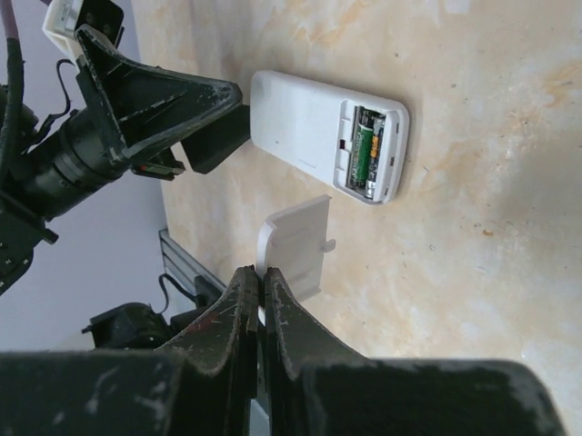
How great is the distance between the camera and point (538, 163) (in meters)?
0.148

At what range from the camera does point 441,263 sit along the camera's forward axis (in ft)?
0.644

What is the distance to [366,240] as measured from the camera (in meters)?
0.240

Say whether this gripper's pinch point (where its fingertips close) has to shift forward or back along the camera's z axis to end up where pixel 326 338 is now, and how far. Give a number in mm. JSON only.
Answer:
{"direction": "back", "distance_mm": 66}

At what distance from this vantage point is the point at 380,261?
0.765 ft

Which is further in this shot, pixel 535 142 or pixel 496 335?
pixel 496 335

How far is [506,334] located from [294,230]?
109 mm

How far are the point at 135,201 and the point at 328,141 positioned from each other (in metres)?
0.554

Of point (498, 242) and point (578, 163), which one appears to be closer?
point (578, 163)

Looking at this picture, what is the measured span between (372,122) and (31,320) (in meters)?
0.684

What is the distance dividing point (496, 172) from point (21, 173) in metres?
0.324

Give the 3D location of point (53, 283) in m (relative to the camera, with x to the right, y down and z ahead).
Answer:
(-0.403, 0.112, 0.642)

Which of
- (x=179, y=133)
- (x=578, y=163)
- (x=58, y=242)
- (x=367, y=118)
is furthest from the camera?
(x=58, y=242)

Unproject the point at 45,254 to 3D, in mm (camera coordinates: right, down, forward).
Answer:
(-407, 61, 628)

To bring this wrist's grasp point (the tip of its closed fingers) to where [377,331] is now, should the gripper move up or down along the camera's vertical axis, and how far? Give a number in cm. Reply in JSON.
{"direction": "down", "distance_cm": 4.9}

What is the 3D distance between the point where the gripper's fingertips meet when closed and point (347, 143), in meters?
0.097

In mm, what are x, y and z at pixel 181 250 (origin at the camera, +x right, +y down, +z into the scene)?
(-177, 52, 627)

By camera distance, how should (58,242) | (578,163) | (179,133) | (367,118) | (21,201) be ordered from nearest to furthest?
(578,163) < (367,118) < (179,133) < (21,201) < (58,242)

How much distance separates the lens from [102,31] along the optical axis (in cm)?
31.2

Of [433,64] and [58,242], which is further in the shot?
[58,242]

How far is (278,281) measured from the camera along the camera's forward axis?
121 millimetres

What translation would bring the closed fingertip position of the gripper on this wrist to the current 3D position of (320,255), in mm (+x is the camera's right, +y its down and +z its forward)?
(23, -6, 9)

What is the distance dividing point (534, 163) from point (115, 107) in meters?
0.238

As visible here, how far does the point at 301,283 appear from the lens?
0.154 metres

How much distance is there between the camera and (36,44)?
56.4 centimetres

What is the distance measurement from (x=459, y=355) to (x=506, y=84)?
12.8 cm

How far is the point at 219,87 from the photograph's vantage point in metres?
0.245
